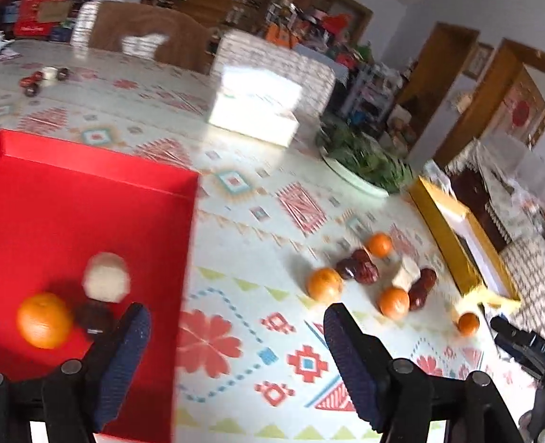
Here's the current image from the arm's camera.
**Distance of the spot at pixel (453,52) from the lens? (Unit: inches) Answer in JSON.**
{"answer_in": 103}

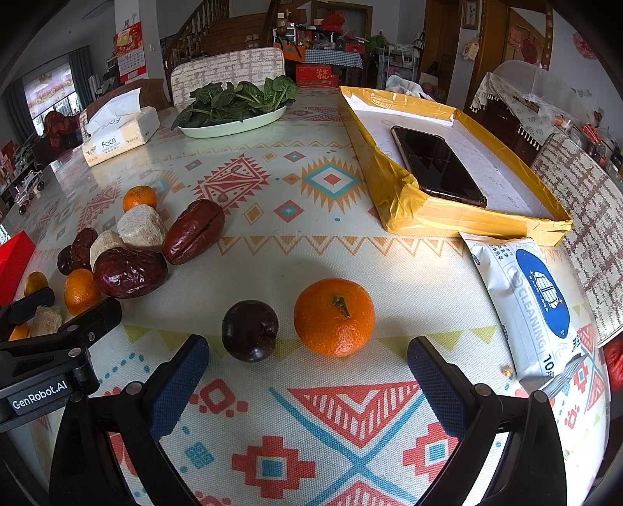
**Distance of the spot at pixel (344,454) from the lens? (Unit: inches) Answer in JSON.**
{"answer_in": 3}

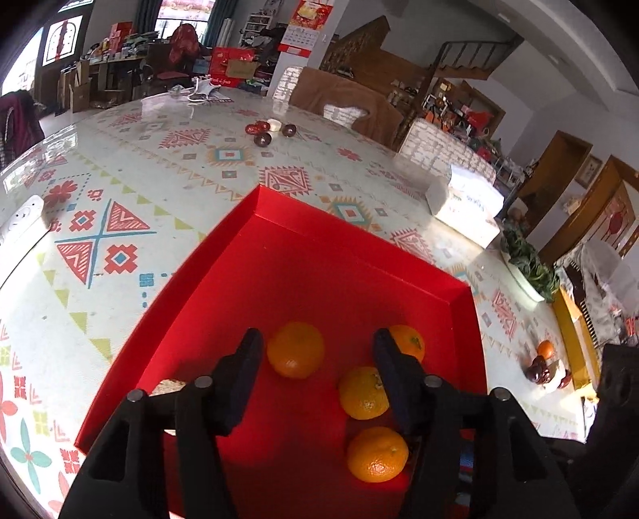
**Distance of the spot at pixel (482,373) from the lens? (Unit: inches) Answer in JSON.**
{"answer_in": 6}

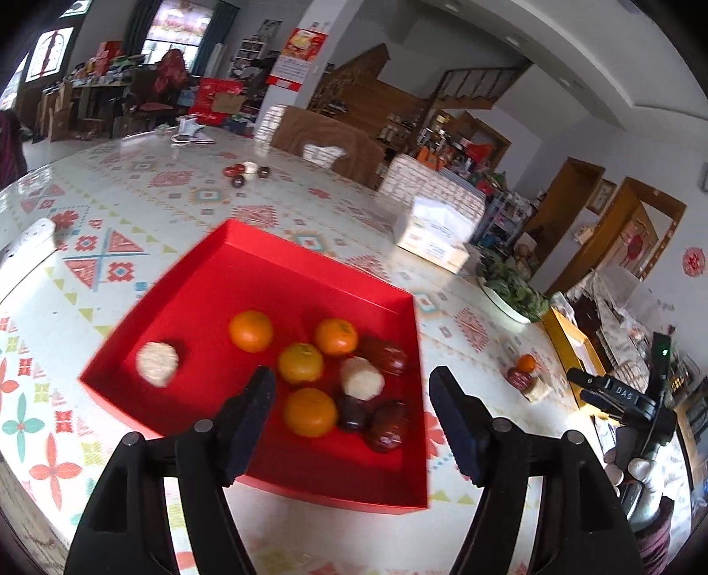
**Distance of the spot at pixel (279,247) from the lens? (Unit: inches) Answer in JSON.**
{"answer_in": 11}

